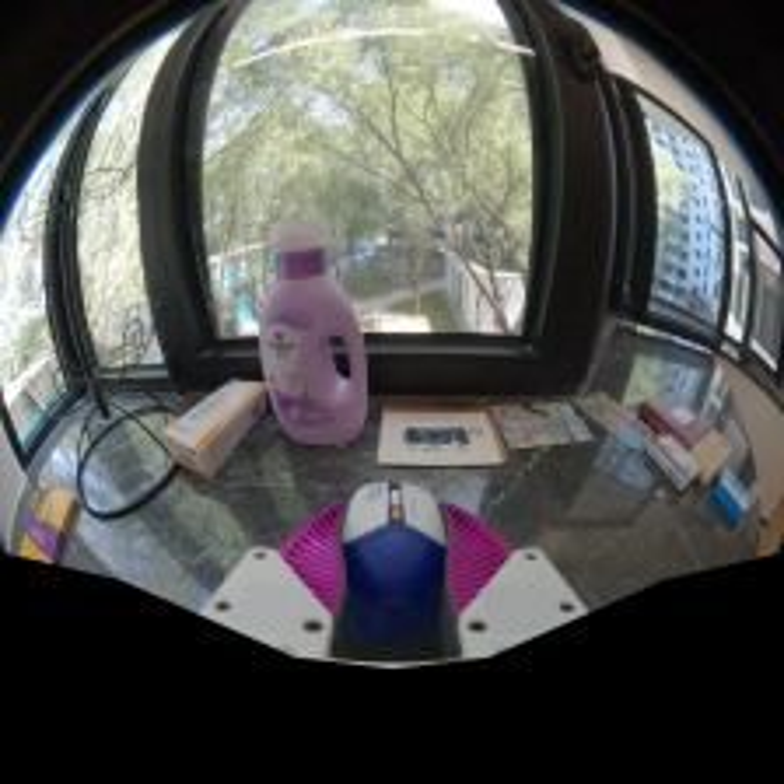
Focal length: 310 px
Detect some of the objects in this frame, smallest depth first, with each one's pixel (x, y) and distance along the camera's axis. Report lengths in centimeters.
purple detergent bottle: [306, 306]; 28.7 cm
white and orange box: [201, 442]; 30.7 cm
patterned paper sheet: [540, 425]; 41.2 cm
patterned paper sheet: [600, 407]; 44.4 cm

